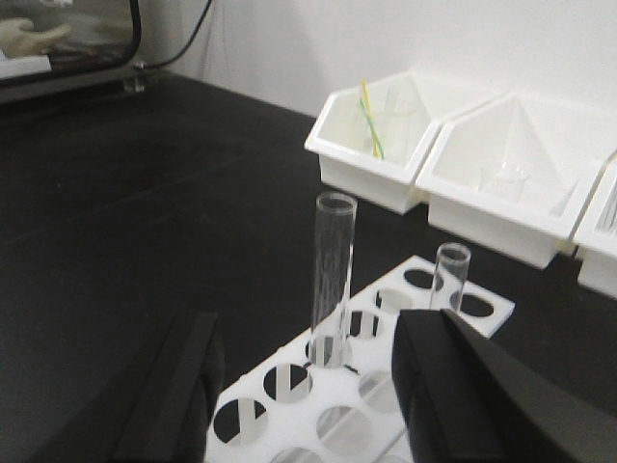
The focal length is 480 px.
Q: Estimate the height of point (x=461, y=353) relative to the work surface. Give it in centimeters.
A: Its height is 23 centimetres.
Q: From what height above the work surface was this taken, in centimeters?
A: The camera is at 30 centimetres.
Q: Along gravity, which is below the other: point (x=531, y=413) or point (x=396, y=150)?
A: Point (x=396, y=150) is lower.
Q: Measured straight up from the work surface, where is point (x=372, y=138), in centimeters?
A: Its height is 6 centimetres.
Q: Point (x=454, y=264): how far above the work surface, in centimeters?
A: Its height is 17 centimetres.
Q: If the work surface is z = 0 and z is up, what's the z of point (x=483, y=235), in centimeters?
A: Its height is 3 centimetres.
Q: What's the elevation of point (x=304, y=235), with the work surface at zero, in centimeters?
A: It's 0 centimetres up.
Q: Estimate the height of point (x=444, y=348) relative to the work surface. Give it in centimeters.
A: It's 23 centimetres up.
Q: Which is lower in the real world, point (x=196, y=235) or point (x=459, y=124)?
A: It's point (x=196, y=235).
